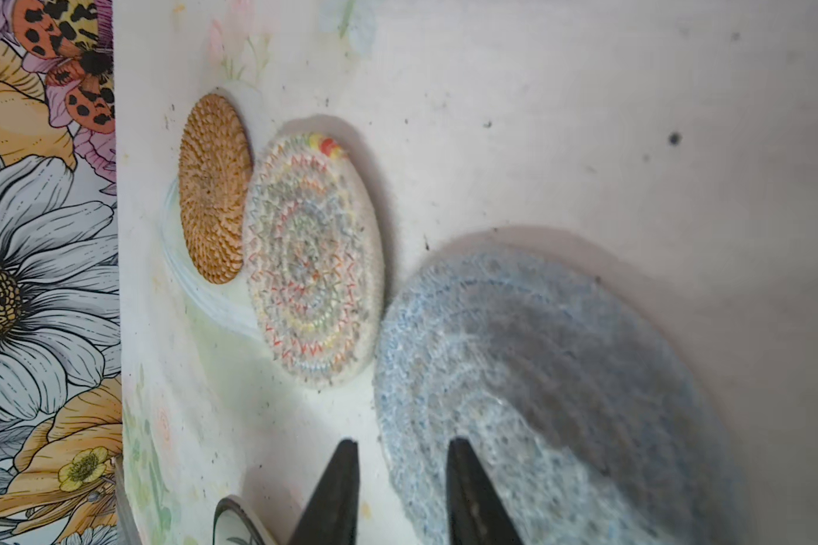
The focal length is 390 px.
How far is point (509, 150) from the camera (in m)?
0.106
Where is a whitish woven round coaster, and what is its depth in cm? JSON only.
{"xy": [312, 237], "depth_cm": 16.4}
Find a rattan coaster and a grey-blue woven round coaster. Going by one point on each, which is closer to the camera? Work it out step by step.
Rattan coaster: pixel (215, 162), depth ~ 23.3 cm
Grey-blue woven round coaster: pixel (519, 362), depth ~ 10.2 cm
Comparison: 10.2 < 23.3
Answer: grey-blue woven round coaster
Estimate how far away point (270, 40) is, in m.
0.190
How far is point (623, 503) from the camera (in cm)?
8.7
